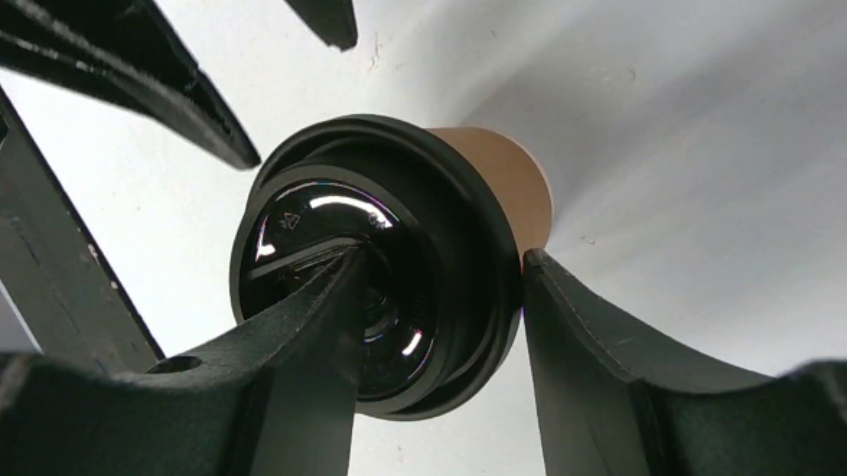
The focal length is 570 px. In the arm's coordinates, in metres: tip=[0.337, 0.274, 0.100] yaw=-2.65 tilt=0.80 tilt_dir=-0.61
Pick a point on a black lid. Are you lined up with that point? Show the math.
Black lid: at (378, 277)
Going straight down, the gripper lands at: (446, 259)
Error right in the picture ≈ -0.014 m
Error up in the picture ≈ -0.004 m
Picture right, in the arm's axes = (cos(yaw), sin(yaw)) = (cos(-2.65), sin(-2.65)) = (-0.882, -0.472)
Picture up, in the arm's axes = (-sin(yaw), cos(yaw)) = (0.472, -0.882)
Move = error right · picture right + error up · picture up = -0.014 · (-0.882, -0.472) + (-0.004) · (0.472, -0.882) = (0.010, 0.010) m
Target = tip + move = (0.337, 0.274) + (0.010, 0.010) = (0.347, 0.284) m
Length of the move = √(0.010² + 0.010²) = 0.014 m
Lined up (within 0.02 m)? 0.014 < 0.02, so yes
